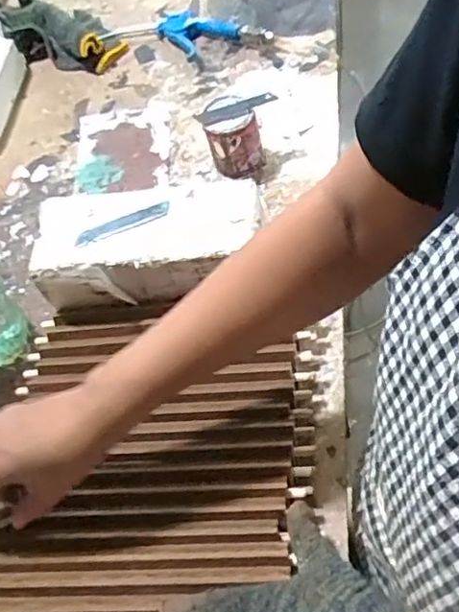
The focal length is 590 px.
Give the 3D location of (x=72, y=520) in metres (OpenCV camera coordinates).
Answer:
(-0.131, 0.181, 0.496)

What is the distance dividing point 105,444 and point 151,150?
0.505 m

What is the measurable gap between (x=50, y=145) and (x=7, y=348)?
1.171 feet

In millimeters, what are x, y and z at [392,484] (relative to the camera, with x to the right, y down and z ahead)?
(89, 99, 310)

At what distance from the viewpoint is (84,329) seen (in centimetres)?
62.1

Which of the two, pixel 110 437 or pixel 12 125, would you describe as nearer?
pixel 110 437

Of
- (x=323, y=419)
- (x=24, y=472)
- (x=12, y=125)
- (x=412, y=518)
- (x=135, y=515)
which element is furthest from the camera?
(x=12, y=125)

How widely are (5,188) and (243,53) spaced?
39.9 cm

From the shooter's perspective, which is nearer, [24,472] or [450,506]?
[450,506]

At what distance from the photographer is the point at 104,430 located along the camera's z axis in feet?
1.424

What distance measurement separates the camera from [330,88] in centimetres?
83.7

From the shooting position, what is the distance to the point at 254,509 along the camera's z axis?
473mm

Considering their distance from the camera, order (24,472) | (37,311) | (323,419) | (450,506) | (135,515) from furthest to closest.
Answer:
(37,311) > (323,419) > (135,515) > (24,472) > (450,506)

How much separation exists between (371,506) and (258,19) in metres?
0.805

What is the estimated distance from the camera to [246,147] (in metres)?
0.737

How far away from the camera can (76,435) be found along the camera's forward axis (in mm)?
433

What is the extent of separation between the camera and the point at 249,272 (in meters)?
0.419

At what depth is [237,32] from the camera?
938 millimetres

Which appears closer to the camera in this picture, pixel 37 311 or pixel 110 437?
pixel 110 437

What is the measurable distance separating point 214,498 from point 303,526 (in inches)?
3.16

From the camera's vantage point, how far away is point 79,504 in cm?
50.1

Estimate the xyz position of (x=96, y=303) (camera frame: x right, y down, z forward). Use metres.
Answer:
(-0.136, -0.001, 0.626)

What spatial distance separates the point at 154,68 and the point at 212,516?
719 mm
